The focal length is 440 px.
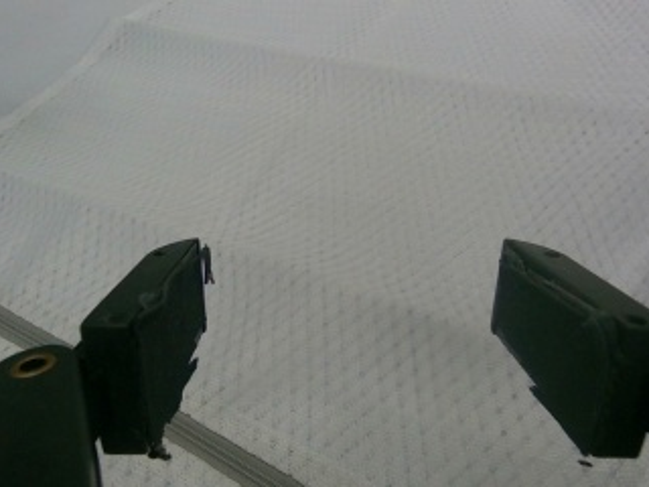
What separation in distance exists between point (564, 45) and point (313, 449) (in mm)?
279

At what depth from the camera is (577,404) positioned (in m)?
0.074

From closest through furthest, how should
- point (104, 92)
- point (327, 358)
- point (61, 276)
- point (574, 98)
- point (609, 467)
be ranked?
1. point (609, 467)
2. point (327, 358)
3. point (61, 276)
4. point (574, 98)
5. point (104, 92)

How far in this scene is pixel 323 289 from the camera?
192 millimetres

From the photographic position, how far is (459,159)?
0.231m

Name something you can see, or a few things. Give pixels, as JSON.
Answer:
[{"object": "mesh", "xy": [410, 132]}]

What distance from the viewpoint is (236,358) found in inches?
6.94

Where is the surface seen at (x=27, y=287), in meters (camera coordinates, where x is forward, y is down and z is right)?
(0.207, 0.021, -0.143)

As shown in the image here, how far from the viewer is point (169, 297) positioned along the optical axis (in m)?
0.078

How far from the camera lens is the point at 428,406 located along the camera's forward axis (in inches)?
6.34

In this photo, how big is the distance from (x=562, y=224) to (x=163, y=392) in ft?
0.619

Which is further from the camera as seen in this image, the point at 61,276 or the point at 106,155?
the point at 106,155

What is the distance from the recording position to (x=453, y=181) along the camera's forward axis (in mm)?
222

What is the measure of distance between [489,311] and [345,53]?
20.0cm

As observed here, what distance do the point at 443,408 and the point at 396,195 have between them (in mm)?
103

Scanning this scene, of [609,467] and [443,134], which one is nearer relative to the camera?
[609,467]

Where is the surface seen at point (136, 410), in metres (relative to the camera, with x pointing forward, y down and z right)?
(0.069, 0.027, -0.030)

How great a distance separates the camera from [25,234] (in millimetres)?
227
